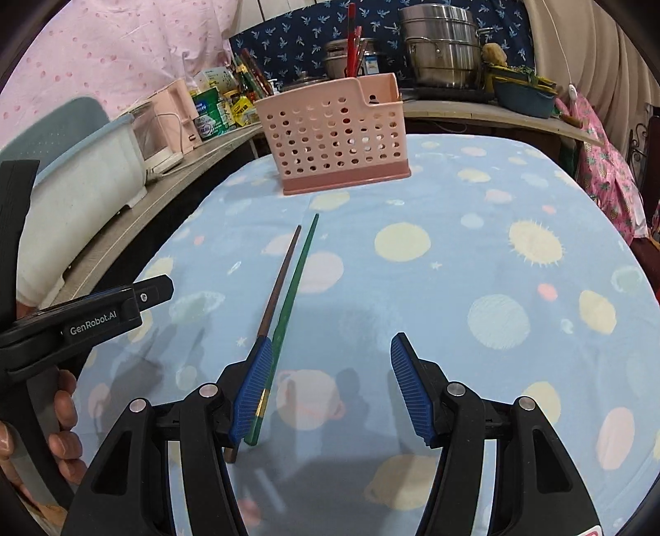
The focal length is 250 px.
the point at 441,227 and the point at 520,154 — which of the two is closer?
the point at 441,227

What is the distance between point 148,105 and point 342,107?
57.6 cm

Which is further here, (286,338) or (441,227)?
(441,227)

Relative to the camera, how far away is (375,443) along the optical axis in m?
0.12

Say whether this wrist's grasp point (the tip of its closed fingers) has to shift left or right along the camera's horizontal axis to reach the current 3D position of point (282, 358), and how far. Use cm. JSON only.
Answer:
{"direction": "left", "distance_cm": 3.6}

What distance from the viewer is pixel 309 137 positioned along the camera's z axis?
0.955 ft

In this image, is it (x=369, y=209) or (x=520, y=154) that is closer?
(x=369, y=209)

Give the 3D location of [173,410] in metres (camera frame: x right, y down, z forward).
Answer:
(-0.054, 0.046, 0.066)

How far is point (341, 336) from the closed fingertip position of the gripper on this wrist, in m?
0.05

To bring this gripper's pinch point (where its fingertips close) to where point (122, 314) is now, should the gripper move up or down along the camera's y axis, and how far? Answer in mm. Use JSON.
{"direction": "up", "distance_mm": 18}

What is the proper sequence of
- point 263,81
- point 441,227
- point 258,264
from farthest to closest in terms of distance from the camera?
point 263,81 → point 258,264 → point 441,227

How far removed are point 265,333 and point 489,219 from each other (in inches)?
9.51

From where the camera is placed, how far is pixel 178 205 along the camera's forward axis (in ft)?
1.37

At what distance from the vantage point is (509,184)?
0.863ft

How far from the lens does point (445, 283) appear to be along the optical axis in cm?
18.6

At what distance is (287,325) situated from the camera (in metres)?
0.19

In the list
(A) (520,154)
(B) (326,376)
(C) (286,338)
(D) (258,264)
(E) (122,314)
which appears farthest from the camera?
(A) (520,154)

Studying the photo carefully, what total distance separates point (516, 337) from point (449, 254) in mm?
94

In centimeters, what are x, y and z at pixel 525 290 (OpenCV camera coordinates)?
(15.3, 1.1, 15.9)

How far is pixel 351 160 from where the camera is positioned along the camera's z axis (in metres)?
0.31

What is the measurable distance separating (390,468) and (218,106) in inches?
40.31

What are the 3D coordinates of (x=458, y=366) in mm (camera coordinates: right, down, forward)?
(80, 56, 139)

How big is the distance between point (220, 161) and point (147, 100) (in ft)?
0.99

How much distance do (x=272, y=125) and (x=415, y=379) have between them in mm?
331

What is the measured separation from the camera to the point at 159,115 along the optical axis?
0.49m

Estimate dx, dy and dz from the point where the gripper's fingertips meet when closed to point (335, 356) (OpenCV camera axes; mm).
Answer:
(1, 17, 37)

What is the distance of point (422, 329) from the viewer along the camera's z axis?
6.49 inches
